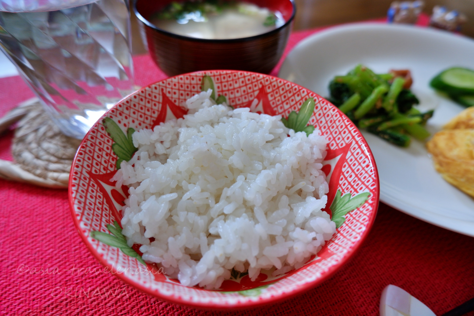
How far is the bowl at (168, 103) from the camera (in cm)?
15.0
